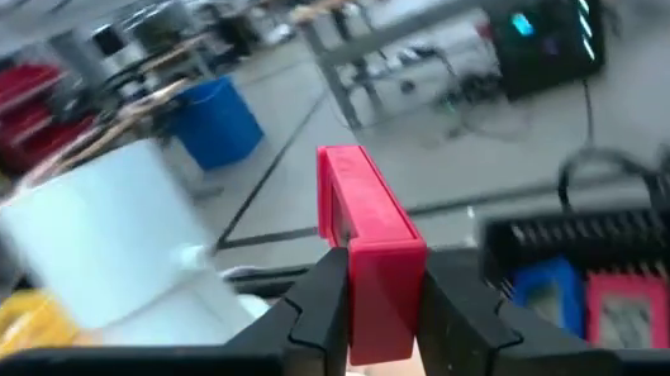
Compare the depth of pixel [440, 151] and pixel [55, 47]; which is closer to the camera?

pixel [440, 151]

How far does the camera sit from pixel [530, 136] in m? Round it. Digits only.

1.8

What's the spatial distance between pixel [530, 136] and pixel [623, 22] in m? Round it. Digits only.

1.1

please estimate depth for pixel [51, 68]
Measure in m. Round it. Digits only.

3.8

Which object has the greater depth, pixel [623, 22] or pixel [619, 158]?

pixel [623, 22]

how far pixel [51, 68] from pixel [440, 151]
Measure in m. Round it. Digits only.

3.7

